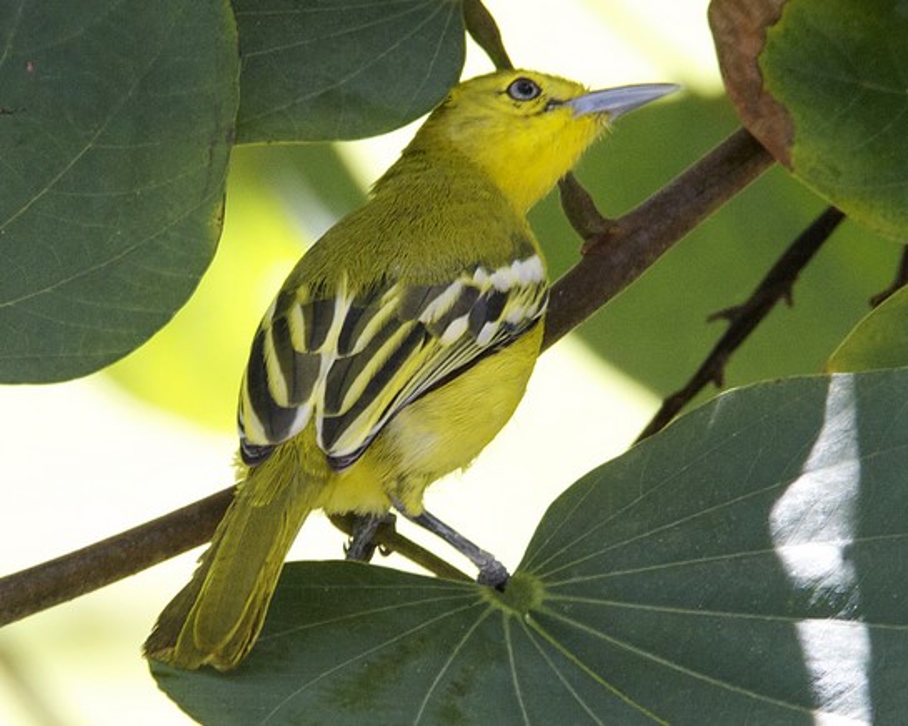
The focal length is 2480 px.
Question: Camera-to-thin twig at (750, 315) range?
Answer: From where the picture was taken, the thin twig at (750, 315) is about 473 mm away.

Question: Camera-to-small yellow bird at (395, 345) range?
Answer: From where the picture was taken, the small yellow bird at (395, 345) is about 432 mm away.

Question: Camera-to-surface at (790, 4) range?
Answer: From where the picture was taken, the surface at (790, 4) is about 405 mm away.

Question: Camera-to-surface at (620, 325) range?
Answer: From where the picture was taken, the surface at (620, 325) is about 530 mm away.

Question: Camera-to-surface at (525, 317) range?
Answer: From where the picture was taken, the surface at (525, 317) is about 453 mm away.

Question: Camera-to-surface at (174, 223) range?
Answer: From where the picture was taken, the surface at (174, 223) is about 392 mm away.

